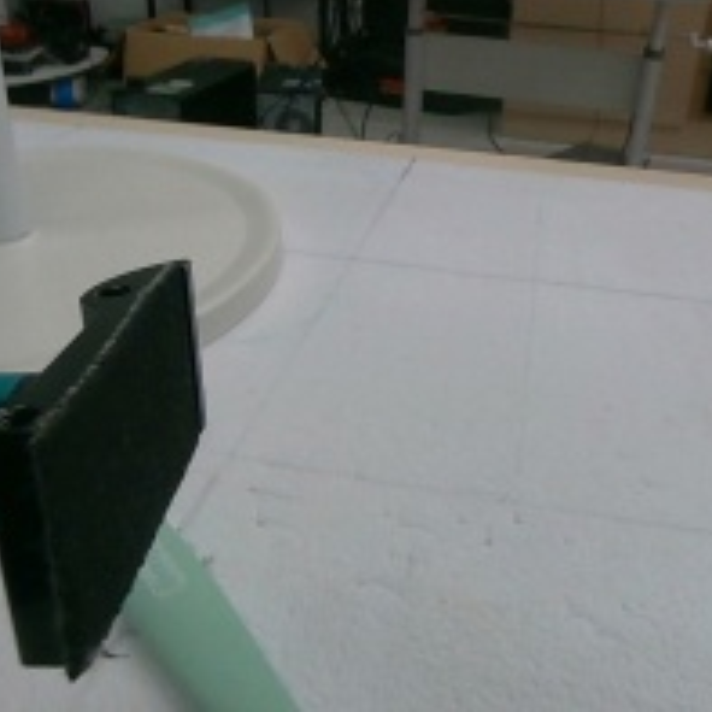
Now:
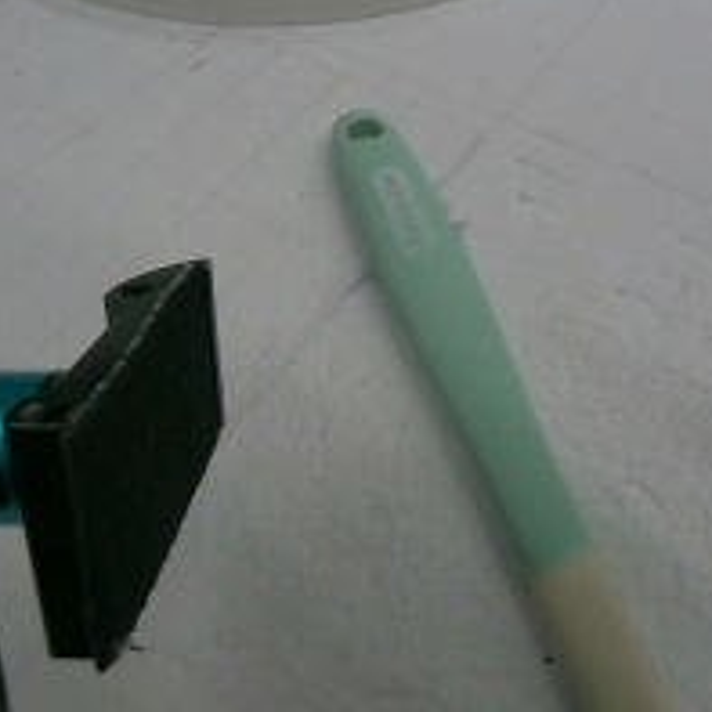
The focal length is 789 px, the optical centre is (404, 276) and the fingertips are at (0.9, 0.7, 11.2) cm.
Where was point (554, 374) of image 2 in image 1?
[317, 673]
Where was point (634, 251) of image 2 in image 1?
[364, 543]
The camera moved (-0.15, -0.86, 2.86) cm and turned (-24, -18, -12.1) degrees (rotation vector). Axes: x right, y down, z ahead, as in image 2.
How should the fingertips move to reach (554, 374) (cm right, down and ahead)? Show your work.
In image 1: (317, 673)
Lens distortion: small
Corrected for the turn = (317, 673) rotated by (24, 18, 12.1) degrees = (525, 315)
Shift in y = 315 − 374 = -59 px
Pixels from centre = 315 − 276 = 39 px
Depth = (focal length × move down − pixels from centre × move ahead) ÷ shift = (789 × (-0.86) − 39 × 2.86) ÷ (-59) = (-678.54 − 111.54) ÷ (-59) = -790.08 ÷ (-59) = 13.4 cm
Right of the camera = (x − centre x) × depth ÷ focal length = (554 − 404) × 13.4 ÷ 789 = 2.5 cm
Down from the camera = (y − centre y) × depth ÷ focal length = (374 − 276) × 13.4 ÷ 789 = 1.7 cm
Offset = (right, down, depth) − fingertips = (2.5, 1.7, 13.4) − (0.9, 0.7, 11.2) = (1.6, 1.0, 2.2) cm
Between the fingers? no
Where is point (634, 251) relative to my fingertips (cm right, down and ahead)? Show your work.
In image 1: (364, 543)
Lens distortion: small
Corrected for the turn = (364, 543) rotated by (24, 18, 12.1) degrees = (595, 218)
Shift in x = 595 − 634 = -39 px
Pixels from centre = 595 − 404 = 191 px
Depth = (focal length × move right − pixels from centre × move ahead) ÷ shift = (789 × (-0.15) − 191 × 2.86) ÷ (-39) = (-118.35 − 546.26) ÷ (-39) = -664.61 ÷ (-39) = 17.0 cm
Right of the camera = (x − centre x) × depth ÷ focal length = (634 − 404) × 17.0 ÷ 789 = 5.0 cm
Down from the camera = (y − centre y) × depth ÷ focal length = (251 − 276) × 17.0 ÷ 789 = -0.5 cm
Offset = (right, down, depth) − fingertips = (5.0, -0.5, 17.0) − (0.9, 0.7, 11.2) = (4.1, -1.2, 5.8) cm
Between the fingers? no
